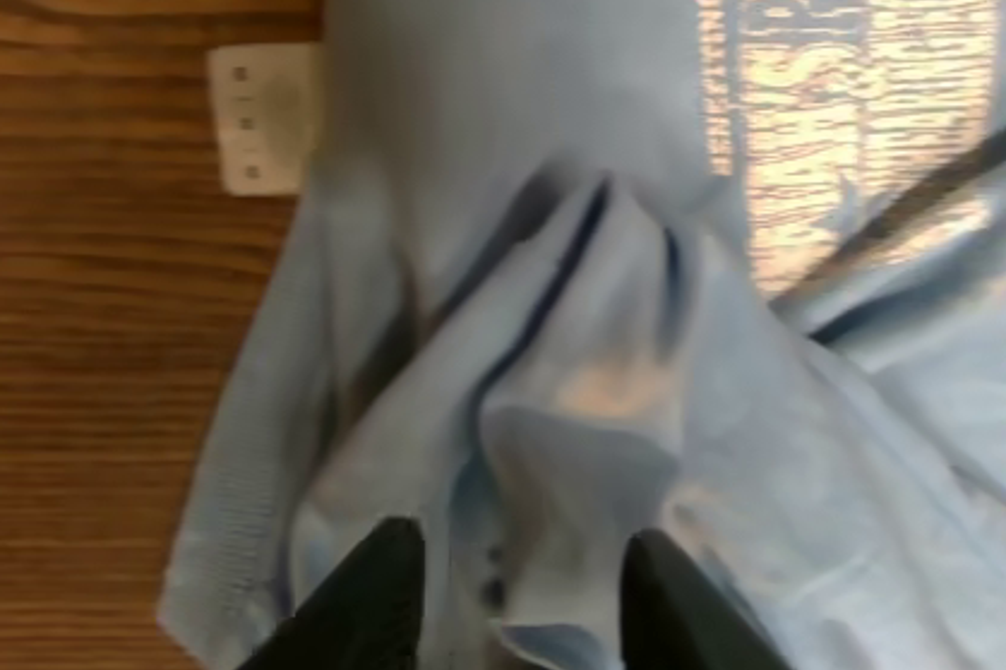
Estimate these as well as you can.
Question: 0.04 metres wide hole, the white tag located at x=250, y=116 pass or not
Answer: yes

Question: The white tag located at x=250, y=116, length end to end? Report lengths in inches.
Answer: 1.0

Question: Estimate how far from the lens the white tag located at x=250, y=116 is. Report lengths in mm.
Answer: 138

